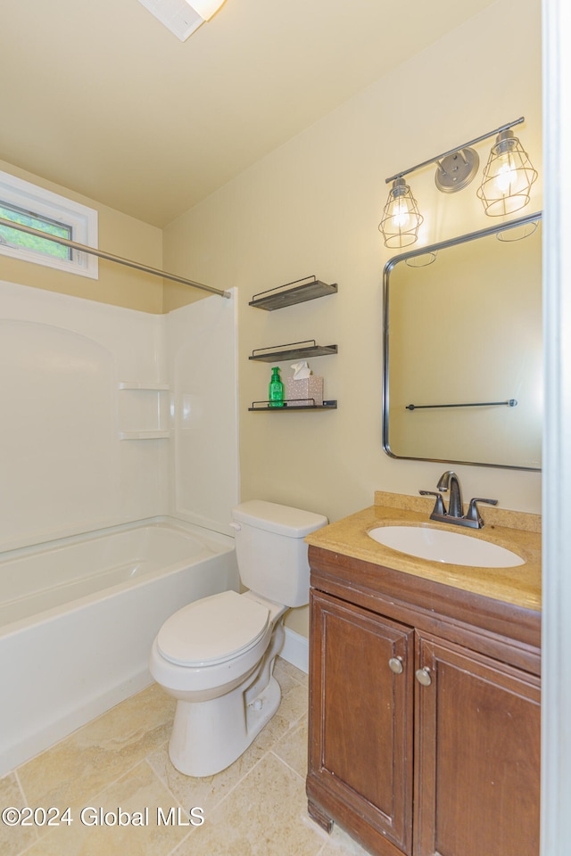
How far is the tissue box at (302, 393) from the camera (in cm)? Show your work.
Edge pixels: (285, 390), (323, 390)
Real size: about 17.4 cm
Size in pixels = 323 - 285 = 38 px
Focal length: about 360 px
Distance from the camera = focal length * real size / size in pixels = 360 * 17.4 / 38 = 164.8 cm
